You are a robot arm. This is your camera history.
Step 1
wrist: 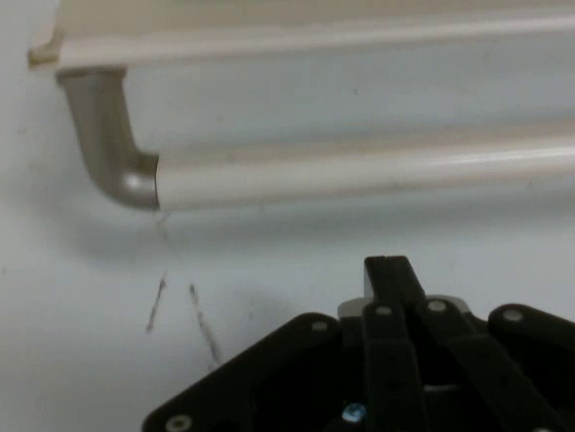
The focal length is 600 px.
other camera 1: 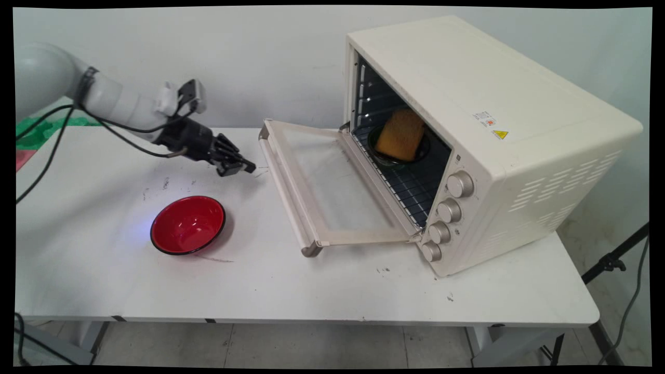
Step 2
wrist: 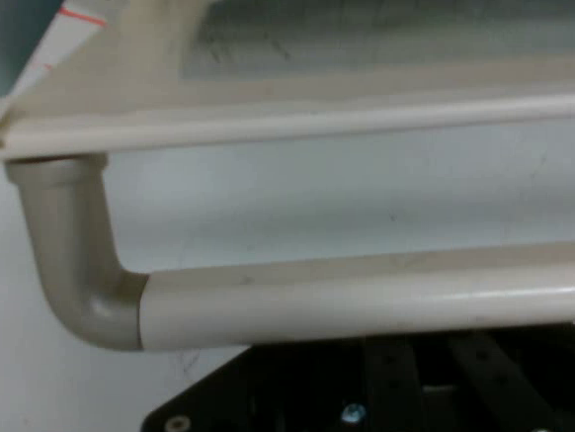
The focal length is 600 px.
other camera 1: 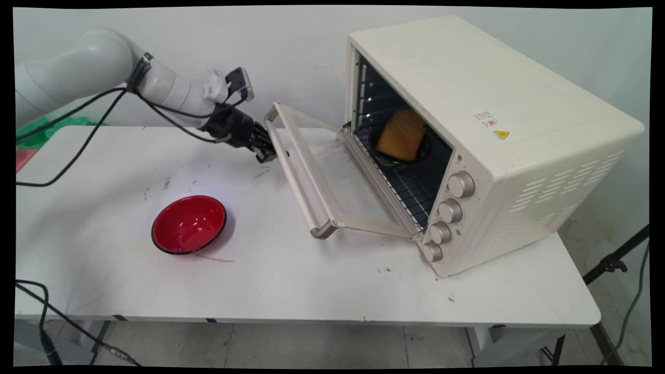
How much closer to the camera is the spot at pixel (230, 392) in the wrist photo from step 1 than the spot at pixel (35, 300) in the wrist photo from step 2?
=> 18.6 centimetres
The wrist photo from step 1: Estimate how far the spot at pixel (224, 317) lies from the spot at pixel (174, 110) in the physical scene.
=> about 12.0 centimetres
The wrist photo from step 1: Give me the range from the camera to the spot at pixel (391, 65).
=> about 33.2 centimetres
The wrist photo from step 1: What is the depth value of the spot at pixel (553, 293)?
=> about 26.8 centimetres
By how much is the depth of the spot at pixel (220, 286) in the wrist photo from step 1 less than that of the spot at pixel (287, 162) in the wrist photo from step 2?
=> 5.3 centimetres
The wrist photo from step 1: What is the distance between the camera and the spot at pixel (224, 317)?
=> about 27.0 centimetres
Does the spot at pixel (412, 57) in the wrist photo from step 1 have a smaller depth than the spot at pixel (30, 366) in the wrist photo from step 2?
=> no
